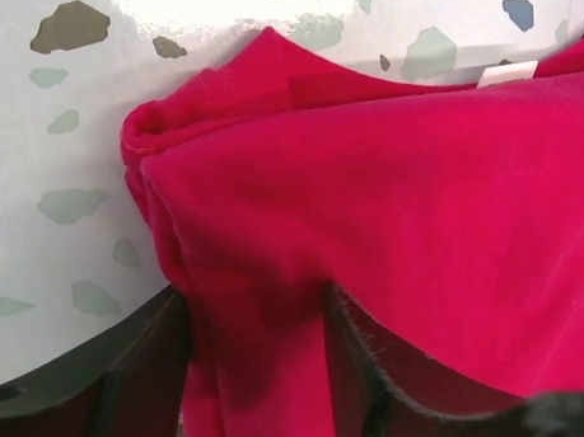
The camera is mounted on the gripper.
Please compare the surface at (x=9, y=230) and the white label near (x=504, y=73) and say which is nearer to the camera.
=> The surface at (x=9, y=230).
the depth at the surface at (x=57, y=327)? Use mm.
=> 139 millimeters.
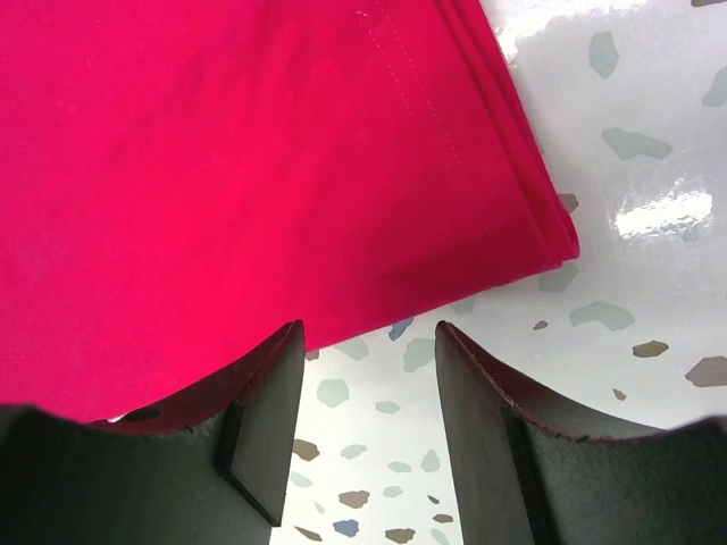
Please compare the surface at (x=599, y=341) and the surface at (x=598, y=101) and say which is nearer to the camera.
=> The surface at (x=598, y=101).
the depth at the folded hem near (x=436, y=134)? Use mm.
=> 143 millimeters.
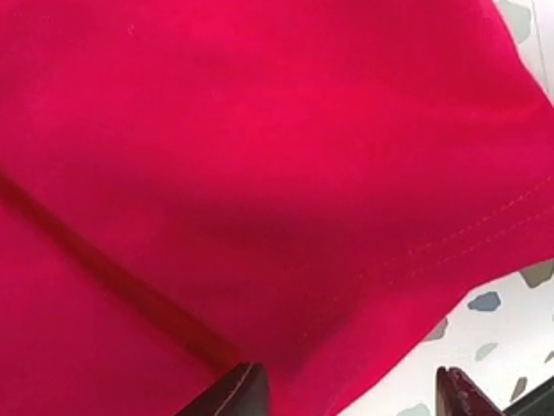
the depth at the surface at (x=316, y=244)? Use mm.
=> 159 millimeters.
